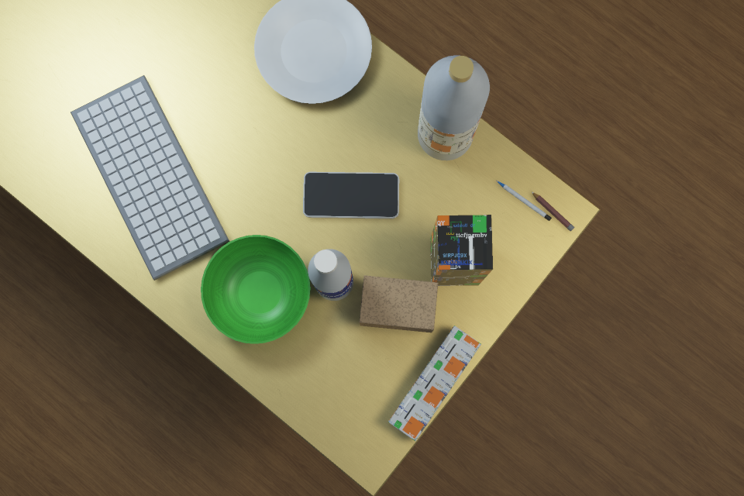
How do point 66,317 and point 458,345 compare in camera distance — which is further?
point 66,317

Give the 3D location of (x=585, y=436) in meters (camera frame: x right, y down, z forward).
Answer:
(0.480, 0.424, 2.157)

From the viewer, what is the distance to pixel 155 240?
147.4cm

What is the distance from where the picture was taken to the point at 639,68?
89.96 inches

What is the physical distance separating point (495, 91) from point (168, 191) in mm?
1040

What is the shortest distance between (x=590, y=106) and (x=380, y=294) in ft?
3.55

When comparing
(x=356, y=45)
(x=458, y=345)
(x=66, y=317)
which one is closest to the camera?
(x=458, y=345)

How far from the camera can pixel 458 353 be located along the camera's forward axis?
1421 millimetres

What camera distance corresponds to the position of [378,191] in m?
1.49

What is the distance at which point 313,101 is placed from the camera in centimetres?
150.0

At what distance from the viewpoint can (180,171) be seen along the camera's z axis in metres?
1.49

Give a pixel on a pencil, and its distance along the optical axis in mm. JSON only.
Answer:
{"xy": [553, 211], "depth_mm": 1483}

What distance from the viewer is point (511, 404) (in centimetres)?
216.9

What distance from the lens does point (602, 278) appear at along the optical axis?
7.252 feet

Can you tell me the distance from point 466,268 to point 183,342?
3.572 feet

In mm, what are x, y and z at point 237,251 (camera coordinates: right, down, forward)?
(-205, 5, 1460)

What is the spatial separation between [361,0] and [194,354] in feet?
3.06

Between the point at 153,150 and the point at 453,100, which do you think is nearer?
the point at 453,100
